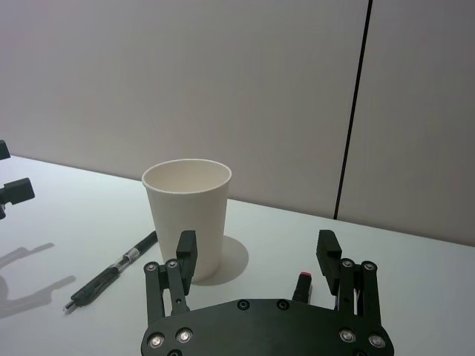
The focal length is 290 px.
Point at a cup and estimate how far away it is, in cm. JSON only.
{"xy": [185, 196], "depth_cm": 25.4}
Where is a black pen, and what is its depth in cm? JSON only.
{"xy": [91, 291], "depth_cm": 28.6}
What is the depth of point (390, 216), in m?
0.403
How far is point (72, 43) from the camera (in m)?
0.484
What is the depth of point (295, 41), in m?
0.362
